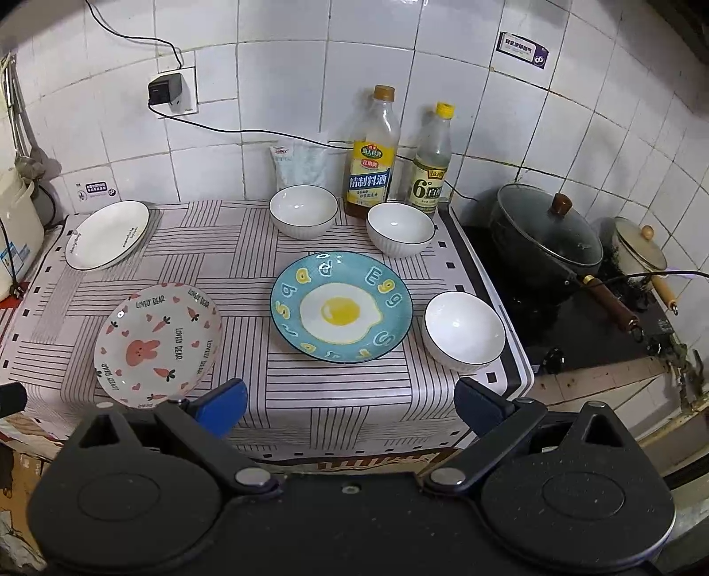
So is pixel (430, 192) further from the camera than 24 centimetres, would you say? yes
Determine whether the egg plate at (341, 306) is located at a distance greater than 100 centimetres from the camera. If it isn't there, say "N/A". no
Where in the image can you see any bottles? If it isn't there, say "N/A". (371, 153)
